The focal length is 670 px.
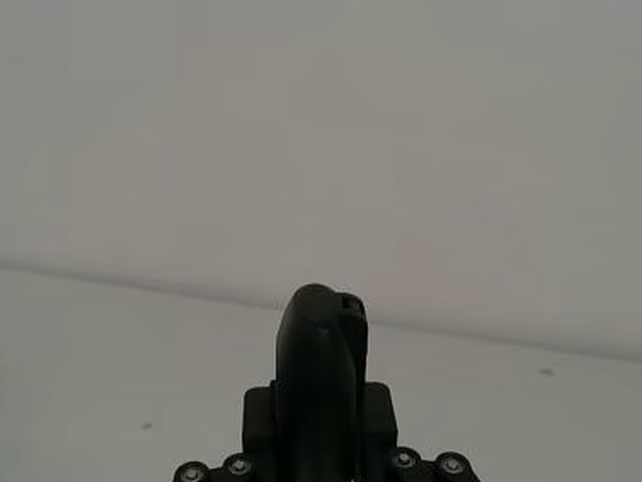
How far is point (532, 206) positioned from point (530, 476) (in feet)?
0.698

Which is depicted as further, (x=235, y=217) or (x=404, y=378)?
(x=235, y=217)

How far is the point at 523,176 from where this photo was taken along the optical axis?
517mm

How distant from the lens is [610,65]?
47.2cm

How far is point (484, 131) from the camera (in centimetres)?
50.9

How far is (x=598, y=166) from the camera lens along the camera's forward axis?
50.3 centimetres

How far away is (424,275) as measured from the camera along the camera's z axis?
0.567 m

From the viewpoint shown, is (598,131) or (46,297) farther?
(46,297)

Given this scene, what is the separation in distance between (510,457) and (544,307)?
17.7cm

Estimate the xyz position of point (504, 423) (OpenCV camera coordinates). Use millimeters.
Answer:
(123, 122, 448)

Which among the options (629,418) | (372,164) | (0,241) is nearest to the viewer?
(629,418)

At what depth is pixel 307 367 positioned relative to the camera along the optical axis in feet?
0.487

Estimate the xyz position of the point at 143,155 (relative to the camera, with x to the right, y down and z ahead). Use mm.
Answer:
(-153, -73, 573)

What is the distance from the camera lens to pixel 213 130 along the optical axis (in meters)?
0.550

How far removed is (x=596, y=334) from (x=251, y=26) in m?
0.372

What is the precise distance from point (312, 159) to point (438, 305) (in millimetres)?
165

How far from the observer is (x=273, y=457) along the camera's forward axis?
0.153 metres

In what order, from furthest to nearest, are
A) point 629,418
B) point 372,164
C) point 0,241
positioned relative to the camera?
point 0,241, point 372,164, point 629,418

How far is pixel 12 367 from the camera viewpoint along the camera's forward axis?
0.476 metres

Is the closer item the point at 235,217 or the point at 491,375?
the point at 491,375

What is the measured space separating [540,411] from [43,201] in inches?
18.18

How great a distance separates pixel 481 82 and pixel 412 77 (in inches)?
1.93

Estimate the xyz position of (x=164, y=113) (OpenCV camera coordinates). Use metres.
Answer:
(-0.130, -0.105, 0.552)
